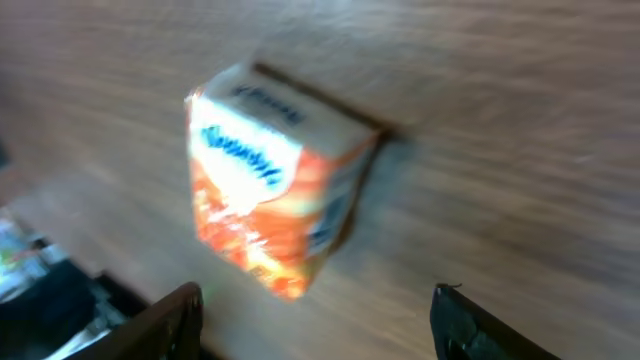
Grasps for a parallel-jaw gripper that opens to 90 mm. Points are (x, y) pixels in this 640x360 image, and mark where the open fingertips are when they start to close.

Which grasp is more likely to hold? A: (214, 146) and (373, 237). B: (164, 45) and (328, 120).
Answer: A

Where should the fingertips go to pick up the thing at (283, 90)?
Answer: [[211, 56], [382, 213]]

